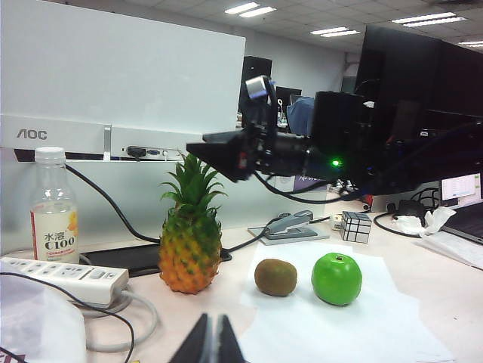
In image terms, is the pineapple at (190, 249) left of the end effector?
Yes.

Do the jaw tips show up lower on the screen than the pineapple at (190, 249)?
Yes.

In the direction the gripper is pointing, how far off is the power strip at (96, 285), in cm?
27.1cm in the pointing direction.

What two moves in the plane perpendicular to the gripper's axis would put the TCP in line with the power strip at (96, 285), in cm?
You'd move 19.7cm to the left and 26.6cm down.

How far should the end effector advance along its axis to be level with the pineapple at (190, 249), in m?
I'd say 0.337m.

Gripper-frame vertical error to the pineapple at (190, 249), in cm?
Go 25.9cm down.

